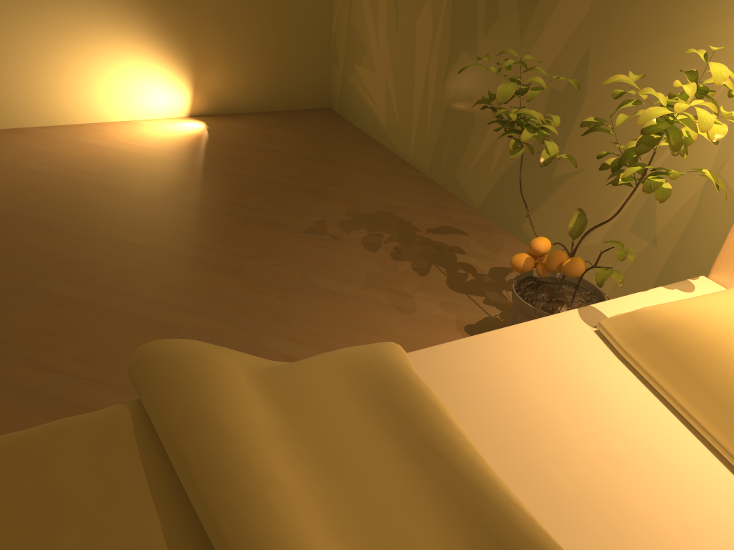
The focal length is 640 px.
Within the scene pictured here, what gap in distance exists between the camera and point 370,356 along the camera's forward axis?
1163 mm

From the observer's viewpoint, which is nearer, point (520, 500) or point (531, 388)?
point (520, 500)

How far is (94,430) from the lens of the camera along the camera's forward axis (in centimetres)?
97

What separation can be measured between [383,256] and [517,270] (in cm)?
74

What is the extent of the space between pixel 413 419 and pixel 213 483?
334 mm

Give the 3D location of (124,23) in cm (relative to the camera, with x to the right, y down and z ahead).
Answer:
(-125, -130, 329)

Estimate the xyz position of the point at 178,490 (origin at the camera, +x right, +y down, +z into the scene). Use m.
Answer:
(-0.27, 0.30, 0.89)

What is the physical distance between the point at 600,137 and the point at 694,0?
498 mm

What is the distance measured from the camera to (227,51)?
3.59 meters

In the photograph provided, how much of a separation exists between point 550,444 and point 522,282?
828mm

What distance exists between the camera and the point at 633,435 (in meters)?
1.12

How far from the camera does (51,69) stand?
127 inches

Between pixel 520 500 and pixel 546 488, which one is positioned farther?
pixel 546 488

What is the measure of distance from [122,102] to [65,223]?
1285 mm

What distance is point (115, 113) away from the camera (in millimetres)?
3479

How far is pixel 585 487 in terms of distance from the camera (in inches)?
39.7

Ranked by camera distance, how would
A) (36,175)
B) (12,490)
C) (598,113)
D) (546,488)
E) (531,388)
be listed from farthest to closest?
(36,175), (598,113), (531,388), (546,488), (12,490)

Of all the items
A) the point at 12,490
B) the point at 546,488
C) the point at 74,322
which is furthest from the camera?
the point at 74,322

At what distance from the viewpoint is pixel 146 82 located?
11.4ft

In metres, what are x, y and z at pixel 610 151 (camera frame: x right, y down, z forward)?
(0.81, -0.41, 2.12)

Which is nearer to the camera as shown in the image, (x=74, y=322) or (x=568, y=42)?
(x=74, y=322)

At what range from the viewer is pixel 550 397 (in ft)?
3.91

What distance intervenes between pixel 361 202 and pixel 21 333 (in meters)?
1.47
